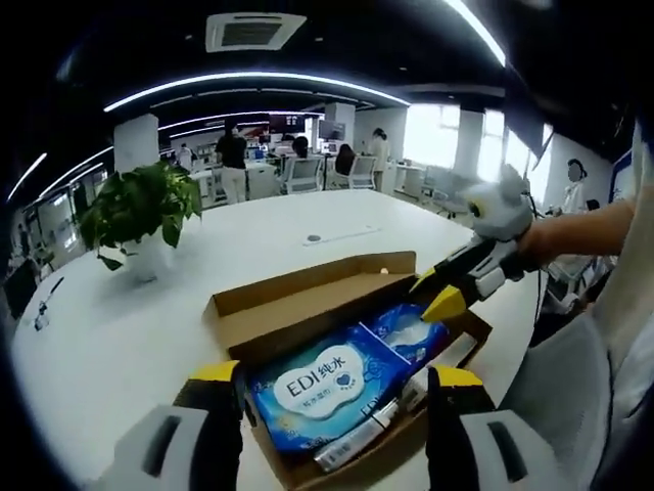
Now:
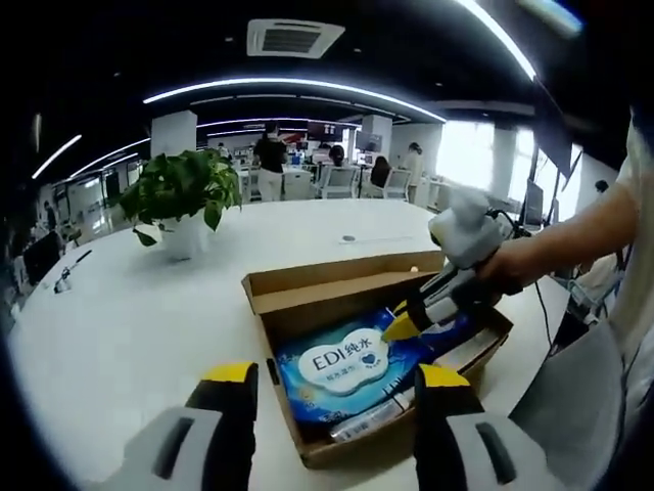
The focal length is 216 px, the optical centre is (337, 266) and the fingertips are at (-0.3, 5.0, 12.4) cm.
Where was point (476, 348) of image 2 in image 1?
[456, 355]
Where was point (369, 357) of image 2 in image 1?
[344, 377]
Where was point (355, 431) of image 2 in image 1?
[338, 453]
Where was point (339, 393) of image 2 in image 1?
[318, 418]
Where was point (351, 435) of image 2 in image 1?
[335, 458]
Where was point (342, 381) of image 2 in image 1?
[319, 405]
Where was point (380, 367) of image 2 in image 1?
[356, 388]
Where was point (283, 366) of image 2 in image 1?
[259, 395]
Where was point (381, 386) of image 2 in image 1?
[359, 406]
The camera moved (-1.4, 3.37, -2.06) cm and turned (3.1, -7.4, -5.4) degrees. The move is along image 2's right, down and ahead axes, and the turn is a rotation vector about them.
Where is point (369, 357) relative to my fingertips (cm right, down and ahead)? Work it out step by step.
In image 1: (344, 377)
Lens distortion: too large to triangulate
Estimated depth ≈ 23.2 cm
Right of the camera ≈ 3.8 cm
Down from the camera ≈ 10.4 cm
Offset = (right, down, depth) - fingertips = (3.8, 10.4, 23.2) - (-0.3, 5.0, 12.4) = (4.1, 5.4, 10.8) cm
Would closing now pinch that exact spot? no
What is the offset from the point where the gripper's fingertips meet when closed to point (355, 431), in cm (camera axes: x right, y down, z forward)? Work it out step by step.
In image 1: (338, 453)
Lens distortion: too large to triangulate
Estimated depth ≈ 16.1 cm
Right of the camera ≈ 1.7 cm
Down from the camera ≈ 15.6 cm
Offset = (right, down, depth) - fingertips = (1.7, 15.6, 16.1) - (-0.3, 5.0, 12.4) = (2.0, 10.6, 3.7) cm
Would closing now pinch that exact spot? no
